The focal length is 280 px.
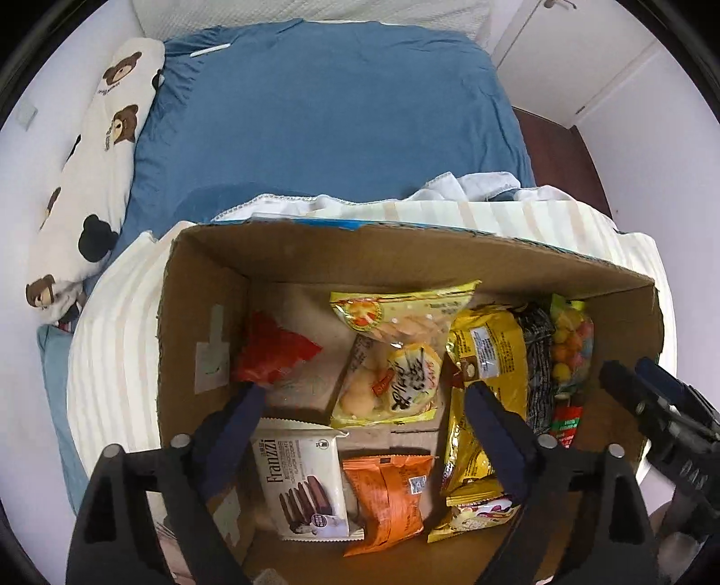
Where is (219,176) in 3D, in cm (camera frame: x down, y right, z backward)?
(-30.0, -33.4, -54.3)

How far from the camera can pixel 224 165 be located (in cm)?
54.7

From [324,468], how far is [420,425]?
3.30 inches

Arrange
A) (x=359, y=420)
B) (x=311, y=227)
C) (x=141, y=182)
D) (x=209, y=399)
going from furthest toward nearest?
(x=141, y=182) > (x=359, y=420) > (x=209, y=399) > (x=311, y=227)

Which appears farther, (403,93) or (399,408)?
(403,93)

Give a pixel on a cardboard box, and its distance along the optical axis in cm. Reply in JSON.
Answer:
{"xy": [405, 257], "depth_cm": 13.6}

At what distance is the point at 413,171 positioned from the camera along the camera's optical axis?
1.905 ft

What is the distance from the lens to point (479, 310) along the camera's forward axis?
0.640ft

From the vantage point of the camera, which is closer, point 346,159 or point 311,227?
point 311,227

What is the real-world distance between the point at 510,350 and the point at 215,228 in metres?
0.191

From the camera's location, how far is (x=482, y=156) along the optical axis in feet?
1.957

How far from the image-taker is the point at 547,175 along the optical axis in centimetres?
113.4

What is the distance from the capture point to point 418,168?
0.582 meters

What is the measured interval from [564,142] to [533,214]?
69.01 inches

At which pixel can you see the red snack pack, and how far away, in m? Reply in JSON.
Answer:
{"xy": [270, 351], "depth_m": 0.168}

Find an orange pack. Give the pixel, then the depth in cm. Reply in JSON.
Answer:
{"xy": [387, 500], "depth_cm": 16.2}

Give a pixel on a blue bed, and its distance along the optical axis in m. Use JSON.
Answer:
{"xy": [324, 108], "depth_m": 0.580}

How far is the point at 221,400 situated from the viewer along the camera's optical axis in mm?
153

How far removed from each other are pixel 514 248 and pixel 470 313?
0.087 m

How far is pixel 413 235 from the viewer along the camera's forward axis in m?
0.111

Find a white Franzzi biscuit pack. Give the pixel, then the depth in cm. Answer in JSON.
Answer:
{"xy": [302, 482], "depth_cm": 15.9}

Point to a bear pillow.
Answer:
(90, 171)

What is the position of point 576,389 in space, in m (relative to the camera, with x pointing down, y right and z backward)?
(0.077, 0.192, -0.182)
